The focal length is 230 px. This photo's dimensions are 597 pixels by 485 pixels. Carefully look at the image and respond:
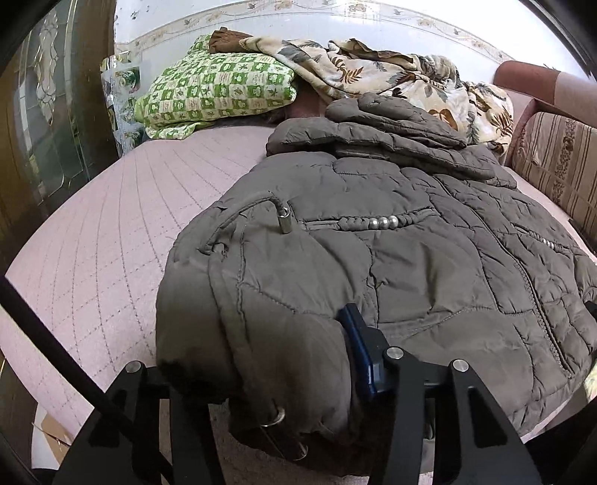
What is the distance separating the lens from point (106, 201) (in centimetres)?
28.4

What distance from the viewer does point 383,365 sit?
0.226 ft

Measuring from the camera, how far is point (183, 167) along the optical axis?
1.219ft

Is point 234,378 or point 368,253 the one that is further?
point 368,253

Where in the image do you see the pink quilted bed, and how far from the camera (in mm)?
[111, 238], 201 mm

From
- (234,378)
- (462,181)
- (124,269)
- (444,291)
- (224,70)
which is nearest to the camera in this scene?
(234,378)

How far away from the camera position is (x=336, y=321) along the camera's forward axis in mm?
102

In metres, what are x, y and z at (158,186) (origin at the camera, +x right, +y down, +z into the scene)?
(-0.222, -0.100, 0.309)

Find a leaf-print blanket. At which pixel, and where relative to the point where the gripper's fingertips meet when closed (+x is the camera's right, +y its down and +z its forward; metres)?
(373, 78), offset (0.230, -0.551, 0.395)

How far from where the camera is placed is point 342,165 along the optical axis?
27.1 centimetres

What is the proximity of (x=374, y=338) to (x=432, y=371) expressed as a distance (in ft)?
0.092

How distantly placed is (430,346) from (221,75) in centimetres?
68.9

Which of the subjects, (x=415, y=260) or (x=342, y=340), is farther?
(x=415, y=260)

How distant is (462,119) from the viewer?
48.4 cm

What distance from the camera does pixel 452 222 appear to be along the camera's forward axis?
0.575 ft

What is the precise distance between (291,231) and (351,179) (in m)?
0.119

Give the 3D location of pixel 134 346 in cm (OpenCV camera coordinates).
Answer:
(-10.6, 6.4, 11.3)

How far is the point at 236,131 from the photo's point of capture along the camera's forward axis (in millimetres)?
555

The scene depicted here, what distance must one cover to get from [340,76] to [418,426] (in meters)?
0.705
